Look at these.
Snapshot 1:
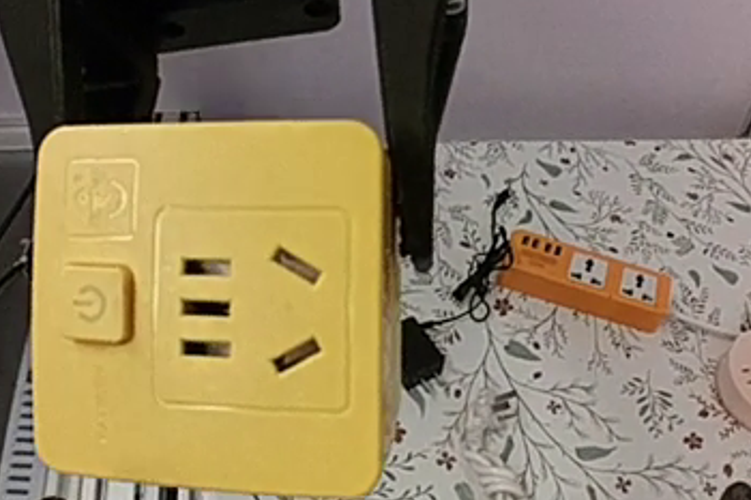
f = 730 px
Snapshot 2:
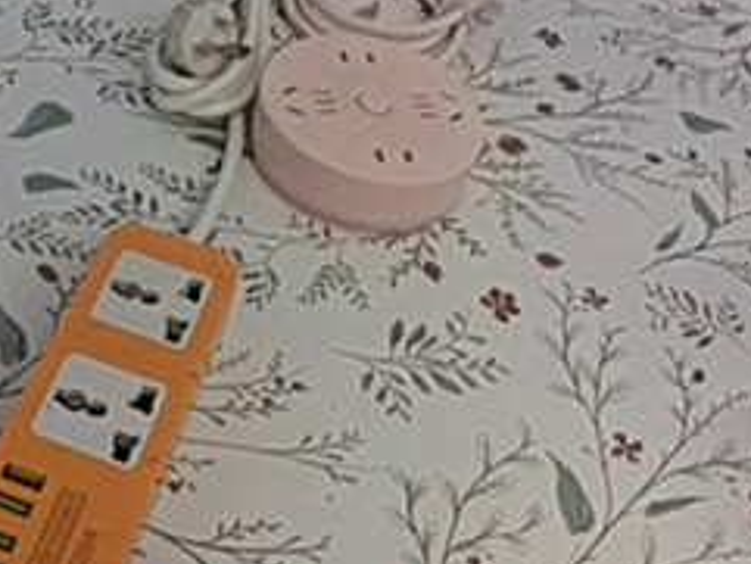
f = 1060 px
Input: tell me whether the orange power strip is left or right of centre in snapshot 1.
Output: right
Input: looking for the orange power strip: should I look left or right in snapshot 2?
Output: left
